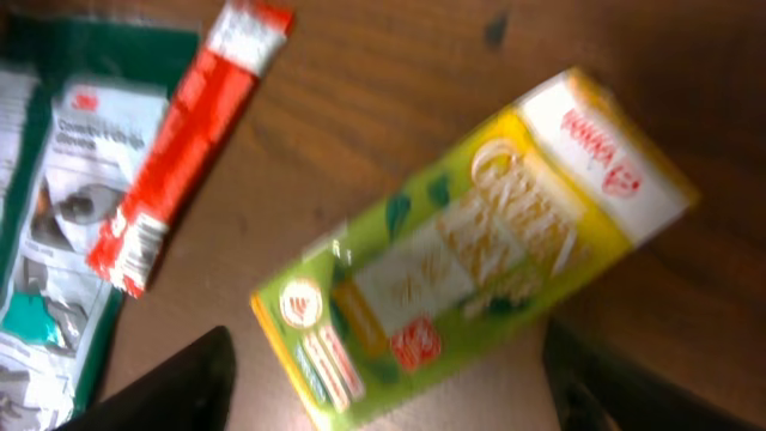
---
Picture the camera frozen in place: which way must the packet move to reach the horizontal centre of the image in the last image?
left
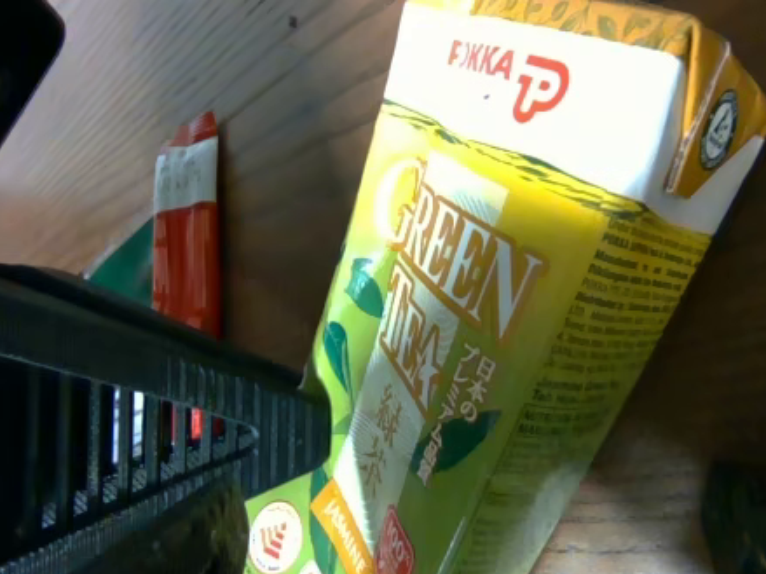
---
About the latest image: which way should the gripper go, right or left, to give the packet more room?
left
